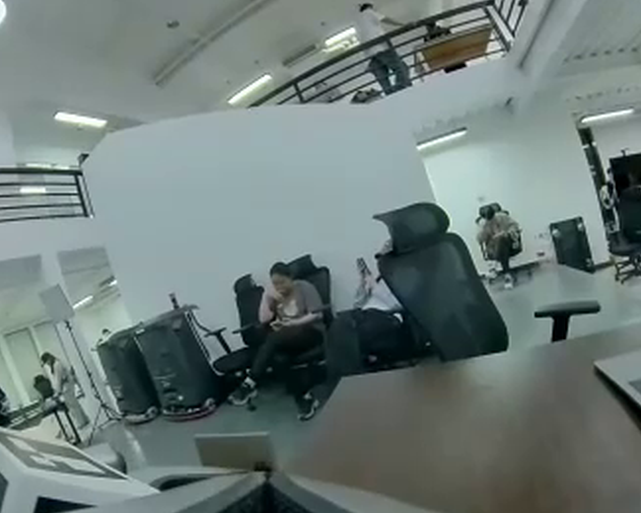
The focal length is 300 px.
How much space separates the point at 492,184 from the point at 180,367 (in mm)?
4928

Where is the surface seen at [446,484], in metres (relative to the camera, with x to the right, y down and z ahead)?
(0.153, 0.245, 0.265)

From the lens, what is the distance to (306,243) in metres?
2.65

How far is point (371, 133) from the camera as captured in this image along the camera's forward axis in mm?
2512

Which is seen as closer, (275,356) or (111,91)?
(275,356)

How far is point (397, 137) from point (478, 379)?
2.33 m

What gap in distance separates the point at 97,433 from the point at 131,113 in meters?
6.00

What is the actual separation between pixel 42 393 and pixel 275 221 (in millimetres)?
7544

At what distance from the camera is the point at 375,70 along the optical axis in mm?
4088

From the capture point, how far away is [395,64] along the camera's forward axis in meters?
3.95

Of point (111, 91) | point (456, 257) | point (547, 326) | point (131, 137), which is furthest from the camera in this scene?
point (111, 91)

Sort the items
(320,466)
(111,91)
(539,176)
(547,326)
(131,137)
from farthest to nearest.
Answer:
(111,91) → (539,176) → (131,137) → (547,326) → (320,466)

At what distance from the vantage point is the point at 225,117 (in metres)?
2.89

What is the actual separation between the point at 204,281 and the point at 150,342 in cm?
85.3

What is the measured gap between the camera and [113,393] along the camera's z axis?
2.71m

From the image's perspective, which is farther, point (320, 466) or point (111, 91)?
point (111, 91)

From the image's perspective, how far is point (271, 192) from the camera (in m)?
2.75

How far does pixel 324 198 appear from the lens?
102.59 inches

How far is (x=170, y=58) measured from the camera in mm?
5690

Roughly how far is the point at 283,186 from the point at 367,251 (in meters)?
0.95

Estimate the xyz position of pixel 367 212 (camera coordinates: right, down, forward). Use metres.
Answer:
(0.386, -0.366, 2.500)

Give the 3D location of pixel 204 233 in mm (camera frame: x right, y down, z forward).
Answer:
(-1199, -267, 3001)

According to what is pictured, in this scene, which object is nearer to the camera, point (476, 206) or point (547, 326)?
point (547, 326)
